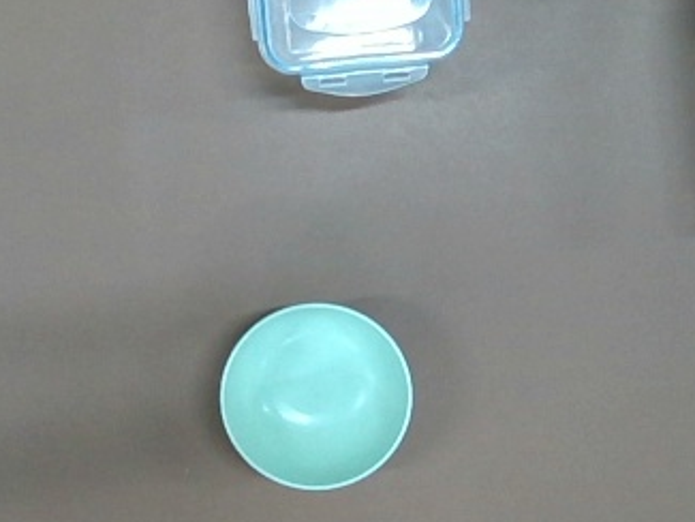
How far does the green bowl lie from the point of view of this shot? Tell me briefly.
It's 24.3 inches away.

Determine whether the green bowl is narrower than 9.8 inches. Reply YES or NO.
YES

